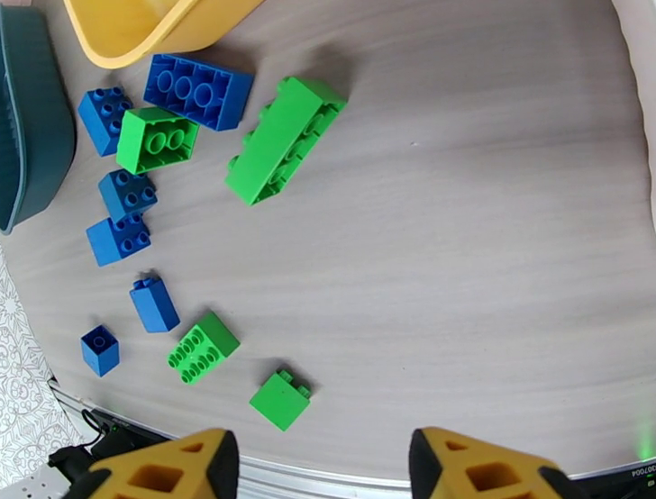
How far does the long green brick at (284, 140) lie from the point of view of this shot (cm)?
16.0 centimetres
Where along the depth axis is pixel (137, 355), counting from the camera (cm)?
33.1 centimetres
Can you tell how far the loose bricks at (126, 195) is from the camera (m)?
0.221 metres
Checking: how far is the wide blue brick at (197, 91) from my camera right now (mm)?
178 millimetres
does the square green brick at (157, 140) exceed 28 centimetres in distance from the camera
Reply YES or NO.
NO
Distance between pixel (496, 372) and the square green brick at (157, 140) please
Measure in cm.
23.1 centimetres
